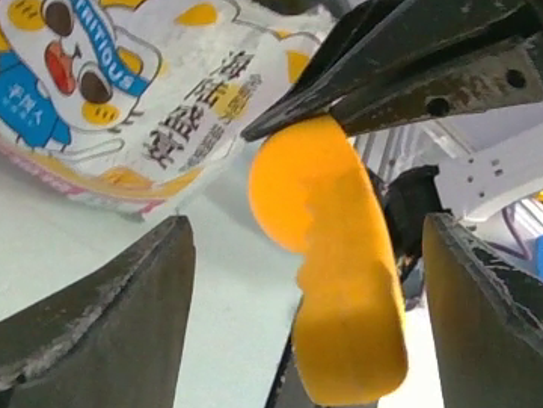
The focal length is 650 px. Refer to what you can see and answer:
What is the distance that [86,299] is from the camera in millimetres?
99

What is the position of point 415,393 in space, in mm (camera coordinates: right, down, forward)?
(159, 206, 722)

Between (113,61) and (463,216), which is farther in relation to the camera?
(463,216)

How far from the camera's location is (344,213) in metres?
0.191

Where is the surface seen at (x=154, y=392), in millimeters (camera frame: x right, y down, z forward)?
(-20, 33, 118)

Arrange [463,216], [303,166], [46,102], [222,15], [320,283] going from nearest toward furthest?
1. [320,283]
2. [303,166]
3. [222,15]
4. [46,102]
5. [463,216]

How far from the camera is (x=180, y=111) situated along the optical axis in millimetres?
426

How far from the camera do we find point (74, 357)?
80 millimetres

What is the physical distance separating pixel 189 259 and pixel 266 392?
48.7 cm

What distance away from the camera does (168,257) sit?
127 mm

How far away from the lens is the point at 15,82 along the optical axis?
0.411 m

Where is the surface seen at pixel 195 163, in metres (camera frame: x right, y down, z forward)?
(-0.051, -0.028, 0.449)

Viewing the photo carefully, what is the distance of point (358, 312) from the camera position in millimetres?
143

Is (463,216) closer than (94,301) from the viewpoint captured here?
No

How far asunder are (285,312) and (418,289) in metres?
0.194

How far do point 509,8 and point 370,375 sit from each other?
0.423 ft

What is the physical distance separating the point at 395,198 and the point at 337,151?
1.444 feet

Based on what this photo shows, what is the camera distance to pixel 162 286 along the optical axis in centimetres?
12.3

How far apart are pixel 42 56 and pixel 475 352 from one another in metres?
0.369

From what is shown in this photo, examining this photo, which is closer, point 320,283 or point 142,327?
point 142,327

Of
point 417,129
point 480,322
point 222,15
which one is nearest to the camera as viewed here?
point 480,322

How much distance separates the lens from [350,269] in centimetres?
15.7

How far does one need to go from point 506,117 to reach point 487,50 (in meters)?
0.773
